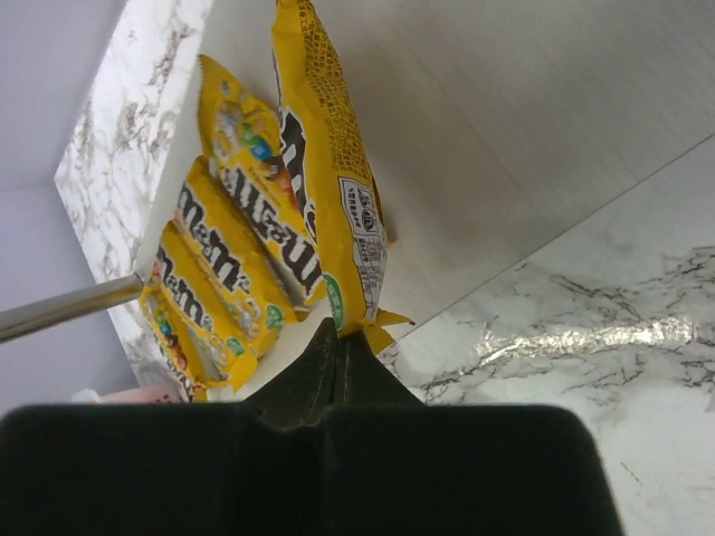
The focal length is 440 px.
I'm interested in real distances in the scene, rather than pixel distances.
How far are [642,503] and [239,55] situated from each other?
378mm

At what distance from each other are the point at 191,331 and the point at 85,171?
0.47m

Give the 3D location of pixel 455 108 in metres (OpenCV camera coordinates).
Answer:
(0.048, -0.083, 0.223)

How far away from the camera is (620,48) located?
6.65 inches

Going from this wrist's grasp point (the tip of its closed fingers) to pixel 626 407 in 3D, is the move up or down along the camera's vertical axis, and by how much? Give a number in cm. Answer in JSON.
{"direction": "down", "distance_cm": 4.7}

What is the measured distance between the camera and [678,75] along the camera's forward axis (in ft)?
0.52

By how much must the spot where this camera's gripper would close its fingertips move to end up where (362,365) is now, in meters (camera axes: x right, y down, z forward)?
(0.007, 0.002, -0.049)

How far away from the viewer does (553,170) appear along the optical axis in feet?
0.66

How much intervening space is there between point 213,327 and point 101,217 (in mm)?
480

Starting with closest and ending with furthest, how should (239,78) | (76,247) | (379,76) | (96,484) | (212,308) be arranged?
(96,484) < (379,76) < (212,308) < (239,78) < (76,247)

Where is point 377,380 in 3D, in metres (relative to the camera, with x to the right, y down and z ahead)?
(0.003, 0.023, 0.091)

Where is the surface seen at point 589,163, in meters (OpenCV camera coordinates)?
(0.099, -0.046, 0.189)

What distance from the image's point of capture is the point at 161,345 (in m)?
0.37

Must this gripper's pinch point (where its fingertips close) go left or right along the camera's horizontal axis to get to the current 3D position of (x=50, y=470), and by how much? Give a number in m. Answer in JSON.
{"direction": "left", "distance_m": 0.016}

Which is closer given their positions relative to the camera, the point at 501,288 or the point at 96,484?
the point at 96,484

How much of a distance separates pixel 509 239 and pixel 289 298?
0.12 metres

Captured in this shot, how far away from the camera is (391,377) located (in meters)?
0.09

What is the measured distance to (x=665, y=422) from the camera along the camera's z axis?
20.0cm

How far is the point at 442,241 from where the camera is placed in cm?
25.3

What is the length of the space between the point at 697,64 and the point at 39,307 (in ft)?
1.50

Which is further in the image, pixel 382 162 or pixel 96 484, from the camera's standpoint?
pixel 382 162

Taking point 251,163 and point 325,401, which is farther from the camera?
point 251,163

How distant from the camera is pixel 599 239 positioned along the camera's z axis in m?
0.20

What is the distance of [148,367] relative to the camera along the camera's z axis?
2.397 ft

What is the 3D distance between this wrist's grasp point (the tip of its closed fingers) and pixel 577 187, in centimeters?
12.6

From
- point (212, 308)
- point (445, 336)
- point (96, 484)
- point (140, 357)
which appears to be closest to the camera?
point (96, 484)

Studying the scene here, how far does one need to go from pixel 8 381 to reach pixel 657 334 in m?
0.90
